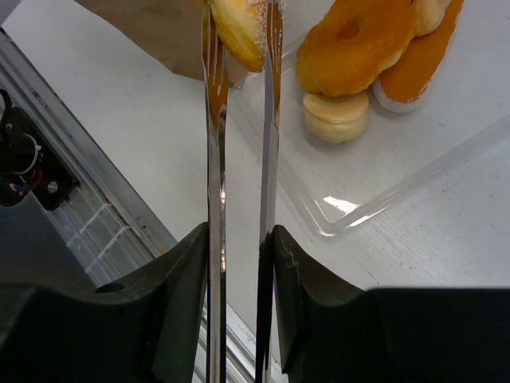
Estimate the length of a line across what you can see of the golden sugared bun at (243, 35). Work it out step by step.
True size: about 2.4 cm
Endpoints: (219, 35), (265, 35)
Size in the image = 265 - 219 = 46 px
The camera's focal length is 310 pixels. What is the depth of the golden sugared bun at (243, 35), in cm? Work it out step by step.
Distance = focal length * true size / size in the image = 310 * 2.4 / 46 = 16.2 cm
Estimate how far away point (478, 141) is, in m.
0.352
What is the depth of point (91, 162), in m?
0.494
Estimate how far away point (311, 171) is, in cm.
39.8
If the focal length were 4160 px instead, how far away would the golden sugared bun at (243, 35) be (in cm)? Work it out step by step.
Distance = focal length * true size / size in the image = 4160 * 2.4 / 46 = 217.0 cm
